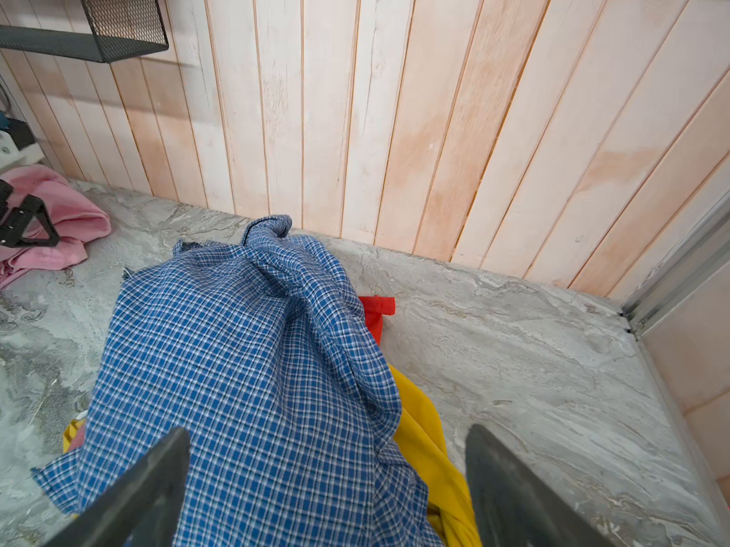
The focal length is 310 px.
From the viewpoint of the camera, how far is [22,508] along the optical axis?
0.769ft

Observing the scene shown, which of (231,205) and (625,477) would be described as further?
(231,205)

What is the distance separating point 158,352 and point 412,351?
11.77 inches

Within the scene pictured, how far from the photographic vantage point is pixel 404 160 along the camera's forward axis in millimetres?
470

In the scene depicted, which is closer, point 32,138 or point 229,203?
point 32,138

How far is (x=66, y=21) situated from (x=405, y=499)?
2.453ft

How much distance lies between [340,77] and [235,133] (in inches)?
7.95

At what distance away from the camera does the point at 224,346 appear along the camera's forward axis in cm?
18.5

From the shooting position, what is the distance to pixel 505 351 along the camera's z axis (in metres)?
0.421

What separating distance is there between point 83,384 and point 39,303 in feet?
0.551

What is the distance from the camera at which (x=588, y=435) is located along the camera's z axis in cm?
36.2

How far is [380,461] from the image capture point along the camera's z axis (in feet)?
0.646

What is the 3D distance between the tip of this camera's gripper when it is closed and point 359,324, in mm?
130

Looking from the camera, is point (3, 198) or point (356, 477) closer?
point (356, 477)

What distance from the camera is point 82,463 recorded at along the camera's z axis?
0.151m

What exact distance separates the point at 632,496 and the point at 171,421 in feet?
1.357

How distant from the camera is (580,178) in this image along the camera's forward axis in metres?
0.443

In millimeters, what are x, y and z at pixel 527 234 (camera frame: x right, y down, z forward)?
(244, -57, 502)

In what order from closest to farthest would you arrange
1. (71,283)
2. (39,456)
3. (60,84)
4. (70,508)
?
(70,508) → (39,456) → (71,283) → (60,84)

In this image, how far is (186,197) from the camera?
587 millimetres

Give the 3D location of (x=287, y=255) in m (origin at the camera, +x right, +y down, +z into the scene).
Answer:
(-0.066, -0.014, 0.246)

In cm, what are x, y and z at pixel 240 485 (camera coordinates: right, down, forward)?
(-6.5, 10.3, 15.2)

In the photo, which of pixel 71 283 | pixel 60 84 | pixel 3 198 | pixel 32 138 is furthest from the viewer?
pixel 60 84

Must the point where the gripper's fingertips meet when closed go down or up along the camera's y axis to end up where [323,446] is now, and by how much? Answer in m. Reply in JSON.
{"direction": "down", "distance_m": 0.044}

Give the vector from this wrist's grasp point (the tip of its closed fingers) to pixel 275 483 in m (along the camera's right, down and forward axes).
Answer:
(-0.034, 0.053, 0.061)

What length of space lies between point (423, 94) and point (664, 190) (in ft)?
1.058

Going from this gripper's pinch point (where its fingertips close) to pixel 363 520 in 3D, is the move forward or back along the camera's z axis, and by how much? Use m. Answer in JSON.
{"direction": "back", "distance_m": 0.033}
